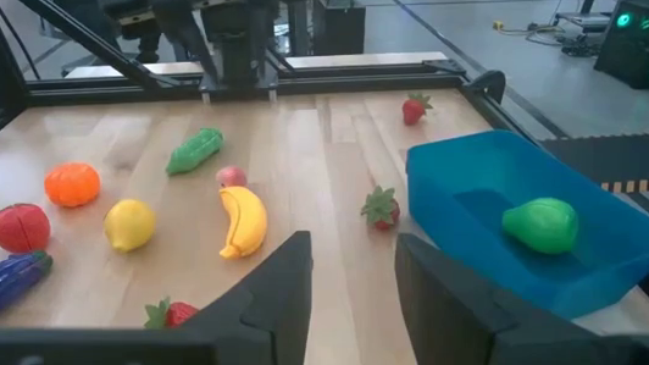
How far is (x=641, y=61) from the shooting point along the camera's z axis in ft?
9.23

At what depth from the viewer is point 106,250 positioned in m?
0.37

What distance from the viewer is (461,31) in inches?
158.67

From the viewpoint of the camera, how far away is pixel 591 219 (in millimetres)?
341

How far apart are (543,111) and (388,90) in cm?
226.9

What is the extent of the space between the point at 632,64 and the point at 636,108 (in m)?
0.51

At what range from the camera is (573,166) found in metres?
2.00

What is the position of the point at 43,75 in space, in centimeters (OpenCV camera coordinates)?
(-48.5, -18.5, 67.4)

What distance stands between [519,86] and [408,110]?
8.879ft

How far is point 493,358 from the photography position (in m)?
0.06

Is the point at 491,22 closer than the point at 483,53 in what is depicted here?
No

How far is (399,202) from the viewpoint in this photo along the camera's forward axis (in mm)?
427

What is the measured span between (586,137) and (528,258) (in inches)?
91.45

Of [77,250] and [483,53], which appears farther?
[483,53]

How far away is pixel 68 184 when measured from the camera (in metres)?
0.41

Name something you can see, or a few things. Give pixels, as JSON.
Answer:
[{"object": "tupperware", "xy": [610, 264]}]

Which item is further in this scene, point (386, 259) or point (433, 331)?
point (386, 259)

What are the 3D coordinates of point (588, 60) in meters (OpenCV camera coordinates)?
(2.186, -1.007, 3.338)
